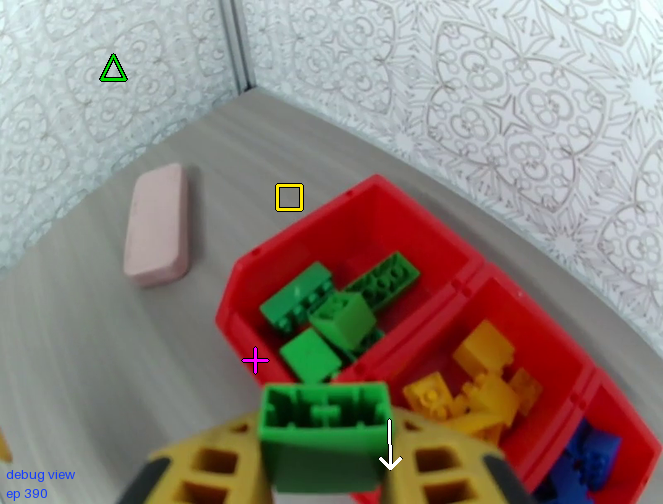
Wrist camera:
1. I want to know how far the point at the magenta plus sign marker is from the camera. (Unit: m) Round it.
0.24m
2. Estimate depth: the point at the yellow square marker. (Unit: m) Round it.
0.39m
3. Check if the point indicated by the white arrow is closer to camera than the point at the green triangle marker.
Yes
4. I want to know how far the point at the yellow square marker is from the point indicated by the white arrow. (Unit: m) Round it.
0.35m
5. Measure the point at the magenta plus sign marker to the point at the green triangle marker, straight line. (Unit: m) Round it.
0.50m
